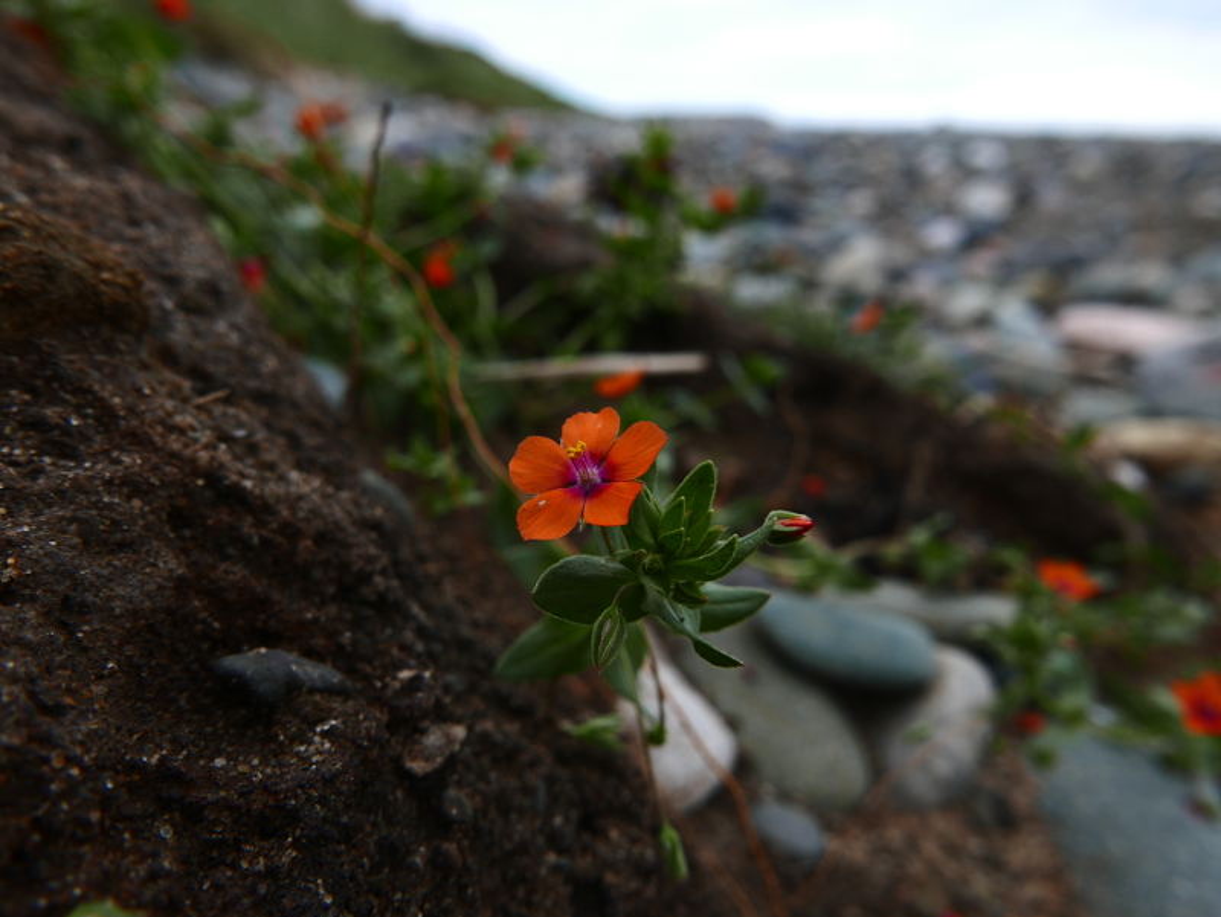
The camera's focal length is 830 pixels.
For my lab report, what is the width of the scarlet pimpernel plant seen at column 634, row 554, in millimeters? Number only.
21
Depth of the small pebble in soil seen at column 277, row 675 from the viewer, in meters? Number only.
0.061
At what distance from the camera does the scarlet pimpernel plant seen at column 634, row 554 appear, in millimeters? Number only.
61
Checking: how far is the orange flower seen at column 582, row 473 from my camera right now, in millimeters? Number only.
62
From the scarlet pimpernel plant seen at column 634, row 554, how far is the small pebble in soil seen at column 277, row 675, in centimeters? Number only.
2.8
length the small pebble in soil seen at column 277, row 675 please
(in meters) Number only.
0.010
